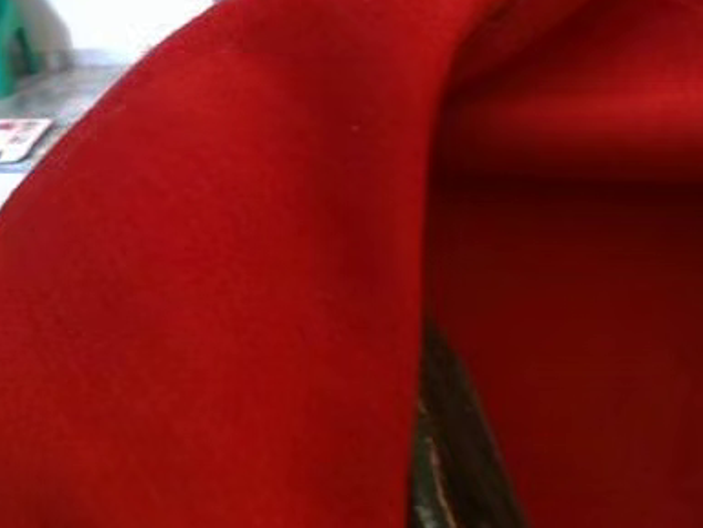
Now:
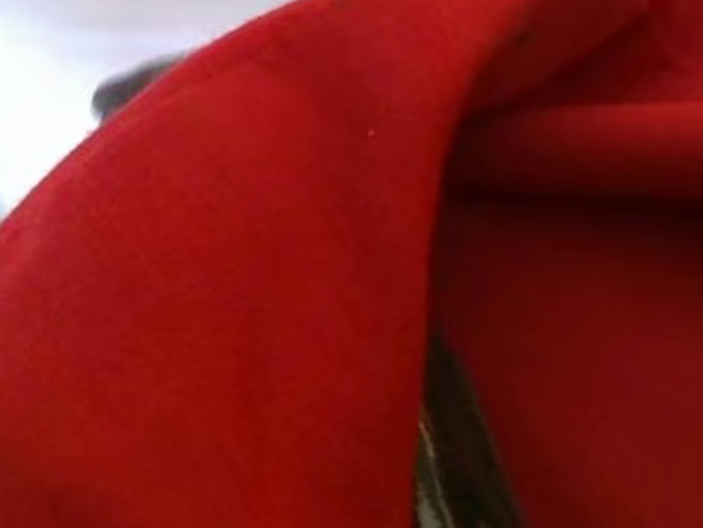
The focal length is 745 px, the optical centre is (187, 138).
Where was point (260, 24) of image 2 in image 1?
on the gripper
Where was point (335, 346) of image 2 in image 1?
on the gripper
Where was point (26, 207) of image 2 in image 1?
on the gripper
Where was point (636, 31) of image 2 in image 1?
on the gripper
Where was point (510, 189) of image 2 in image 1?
on the gripper
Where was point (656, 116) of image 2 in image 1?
on the gripper
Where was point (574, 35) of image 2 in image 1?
on the gripper
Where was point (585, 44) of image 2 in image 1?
on the gripper
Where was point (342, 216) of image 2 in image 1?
on the gripper
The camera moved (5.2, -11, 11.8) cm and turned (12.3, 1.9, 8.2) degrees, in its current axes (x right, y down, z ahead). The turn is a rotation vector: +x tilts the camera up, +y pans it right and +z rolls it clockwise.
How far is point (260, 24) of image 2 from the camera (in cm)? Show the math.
In image 1: it moves with the camera, so can't triangulate
Depth by eye ≈ 7.7 cm
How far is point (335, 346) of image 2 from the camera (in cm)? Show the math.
In image 1: it moves with the camera, so can't triangulate
Depth by eye ≈ 6.2 cm
